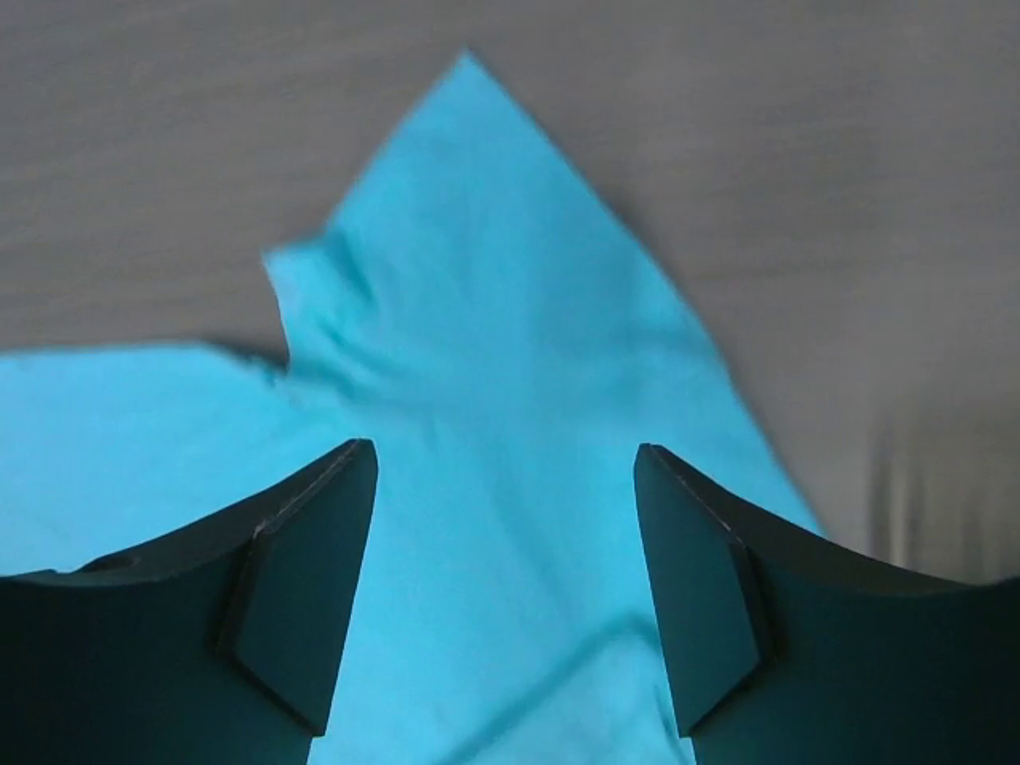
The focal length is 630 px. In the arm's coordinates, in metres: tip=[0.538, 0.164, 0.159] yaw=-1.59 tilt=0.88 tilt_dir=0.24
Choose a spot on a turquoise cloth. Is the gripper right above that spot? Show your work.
Turquoise cloth: pixel (480, 322)
Spot straight below the gripper: (597, 411)
Gap right in the picture ~ -0.055 m
Gap up in the picture ~ 0.040 m
Picture right, in the arm's axes = (cos(yaw), sin(yaw)) = (cos(-1.59), sin(-1.59)) = (-0.019, -1.000)
Picture up, in the arm's axes = (-sin(yaw), cos(yaw)) = (1.000, -0.019)
Move = gap right * picture right + gap up * picture up = -0.055 * (-0.019, -1.000) + 0.040 * (1.000, -0.019) = (0.041, 0.054) m
Goal = tip + move = (0.538, 0.164) + (0.041, 0.054) = (0.579, 0.218) m
Distance to move = sqrt(0.041**2 + 0.054**2) = 0.068 m
Lined up (within 0.02 m)? 0.068 >= 0.02, so no
